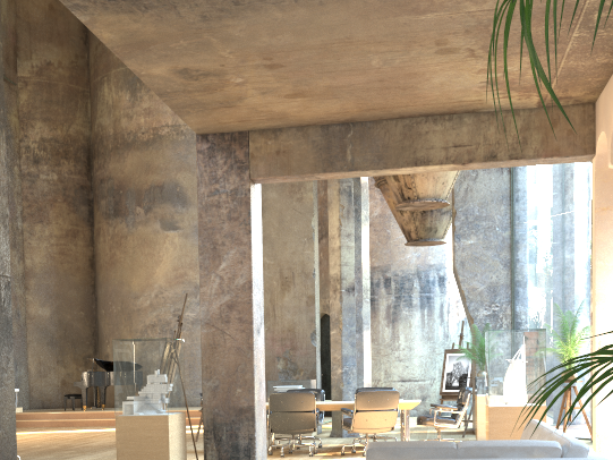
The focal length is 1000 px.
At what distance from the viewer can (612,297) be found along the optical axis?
35.7ft

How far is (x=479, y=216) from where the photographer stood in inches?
691

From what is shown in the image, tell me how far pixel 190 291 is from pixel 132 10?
1781cm

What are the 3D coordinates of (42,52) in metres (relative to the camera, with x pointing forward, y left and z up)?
(27.15, 6.97, 4.61)

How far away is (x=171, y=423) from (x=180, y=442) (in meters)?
0.43

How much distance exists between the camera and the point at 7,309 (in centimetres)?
472

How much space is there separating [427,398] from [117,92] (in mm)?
11081

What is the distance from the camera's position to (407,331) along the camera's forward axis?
24366mm

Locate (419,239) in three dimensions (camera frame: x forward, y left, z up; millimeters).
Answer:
(20346, -2226, -221)

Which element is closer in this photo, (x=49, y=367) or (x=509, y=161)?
(x=509, y=161)

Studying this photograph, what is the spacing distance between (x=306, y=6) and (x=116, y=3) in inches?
55.3

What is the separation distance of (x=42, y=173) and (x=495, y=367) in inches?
1514

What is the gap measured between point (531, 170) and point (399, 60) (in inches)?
1519

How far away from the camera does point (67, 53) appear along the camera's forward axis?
2762 cm

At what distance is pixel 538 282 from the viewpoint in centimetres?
5128

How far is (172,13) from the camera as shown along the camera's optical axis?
25.8 ft

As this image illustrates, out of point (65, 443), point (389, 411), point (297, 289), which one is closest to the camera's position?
point (389, 411)

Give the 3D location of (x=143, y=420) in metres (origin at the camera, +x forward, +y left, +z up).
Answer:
(10.35, 1.72, -1.99)

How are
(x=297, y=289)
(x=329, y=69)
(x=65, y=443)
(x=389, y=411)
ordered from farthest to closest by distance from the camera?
(x=297, y=289)
(x=65, y=443)
(x=389, y=411)
(x=329, y=69)

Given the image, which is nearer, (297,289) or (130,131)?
(297,289)

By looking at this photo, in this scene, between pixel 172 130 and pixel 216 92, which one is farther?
pixel 172 130

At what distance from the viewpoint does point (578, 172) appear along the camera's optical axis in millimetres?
28308

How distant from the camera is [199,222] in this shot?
11.5 m
